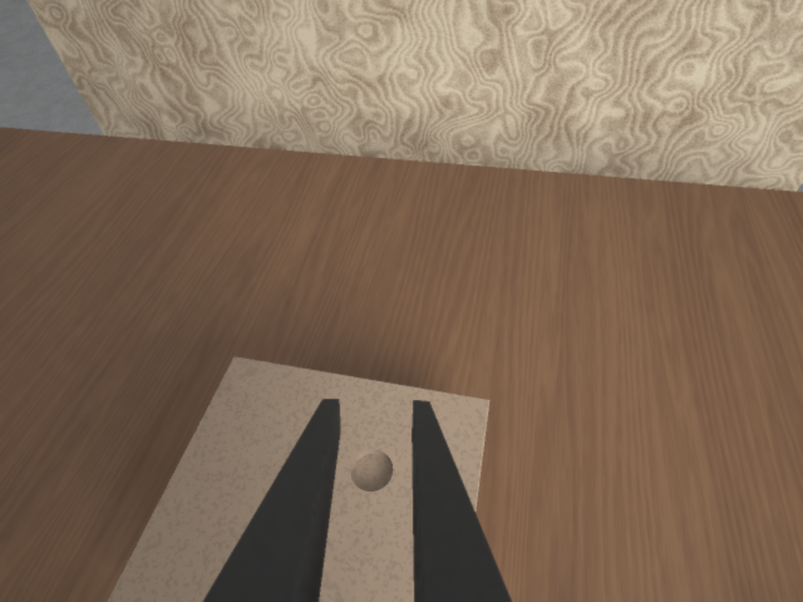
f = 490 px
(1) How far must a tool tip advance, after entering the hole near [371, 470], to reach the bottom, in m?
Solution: 0.004
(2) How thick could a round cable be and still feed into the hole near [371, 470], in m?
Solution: 0.016
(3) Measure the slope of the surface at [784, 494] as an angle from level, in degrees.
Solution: 0
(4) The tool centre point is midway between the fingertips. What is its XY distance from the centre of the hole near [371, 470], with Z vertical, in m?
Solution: 0.015
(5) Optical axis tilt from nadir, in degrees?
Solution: 40
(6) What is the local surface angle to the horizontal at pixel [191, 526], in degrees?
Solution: 0
